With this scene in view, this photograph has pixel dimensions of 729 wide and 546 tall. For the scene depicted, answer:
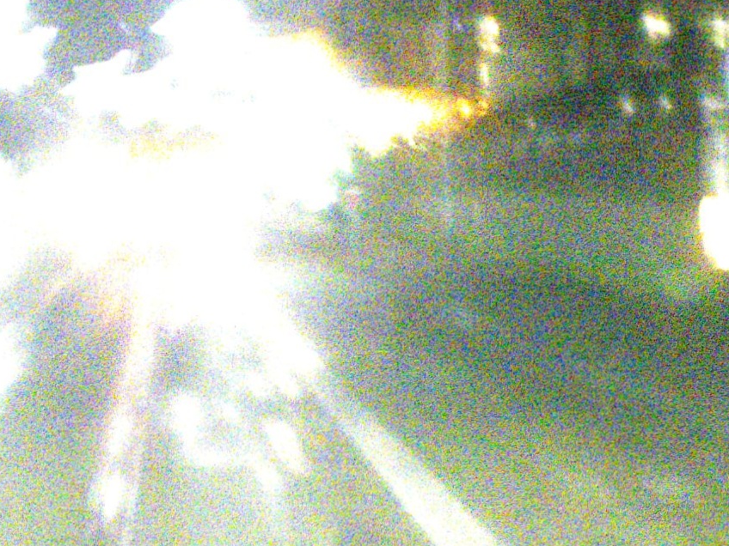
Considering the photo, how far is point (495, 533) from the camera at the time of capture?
43.1 feet

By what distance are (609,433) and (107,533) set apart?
6700 mm

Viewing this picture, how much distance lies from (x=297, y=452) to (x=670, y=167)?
2236cm

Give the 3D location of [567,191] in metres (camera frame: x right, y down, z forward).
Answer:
(3.41, -1.38, 49.61)

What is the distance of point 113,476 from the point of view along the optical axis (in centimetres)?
1585

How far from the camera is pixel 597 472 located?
16.5 m

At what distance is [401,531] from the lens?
1341 cm

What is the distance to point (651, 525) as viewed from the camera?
46.0 ft

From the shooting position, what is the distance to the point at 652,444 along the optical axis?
17865mm

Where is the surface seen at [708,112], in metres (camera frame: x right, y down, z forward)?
(4.59, -2.12, 39.55)

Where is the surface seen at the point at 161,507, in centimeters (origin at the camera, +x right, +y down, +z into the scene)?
(-99, 115, 1442)

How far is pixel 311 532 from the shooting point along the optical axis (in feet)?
43.2

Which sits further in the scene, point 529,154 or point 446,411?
point 529,154

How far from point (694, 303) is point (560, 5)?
34.0m

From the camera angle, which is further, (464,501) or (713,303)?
(713,303)

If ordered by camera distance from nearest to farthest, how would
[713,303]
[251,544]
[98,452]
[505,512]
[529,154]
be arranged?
[251,544]
[505,512]
[98,452]
[713,303]
[529,154]

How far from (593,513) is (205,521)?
187cm

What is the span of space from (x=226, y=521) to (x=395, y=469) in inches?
108

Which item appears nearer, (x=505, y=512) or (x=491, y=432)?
(x=505, y=512)

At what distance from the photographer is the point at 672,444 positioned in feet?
59.4

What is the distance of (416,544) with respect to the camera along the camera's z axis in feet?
41.6

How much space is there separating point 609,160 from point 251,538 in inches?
1264

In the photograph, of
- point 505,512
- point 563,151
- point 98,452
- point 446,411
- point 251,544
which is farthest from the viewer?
point 563,151
